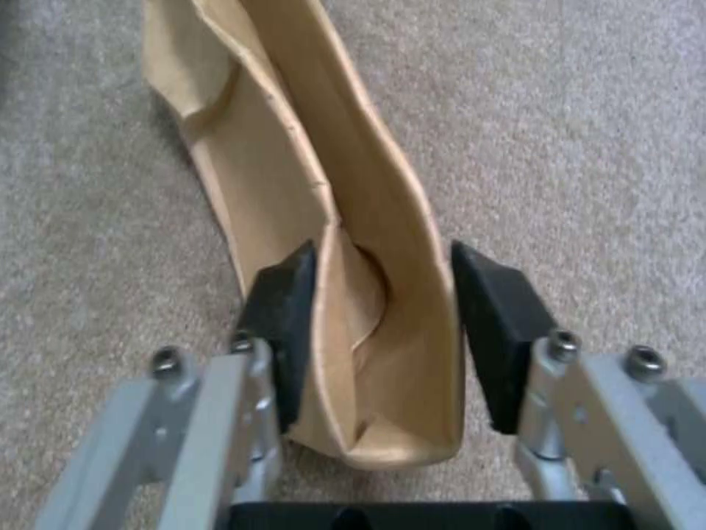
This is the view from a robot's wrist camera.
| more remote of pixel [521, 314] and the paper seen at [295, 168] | paper seen at [295, 168] |
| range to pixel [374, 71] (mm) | 229 |
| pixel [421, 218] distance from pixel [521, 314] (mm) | 44 |
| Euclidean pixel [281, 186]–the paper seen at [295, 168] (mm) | 12 |
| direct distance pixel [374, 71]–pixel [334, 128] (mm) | 107 |
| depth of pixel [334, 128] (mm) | 139 |
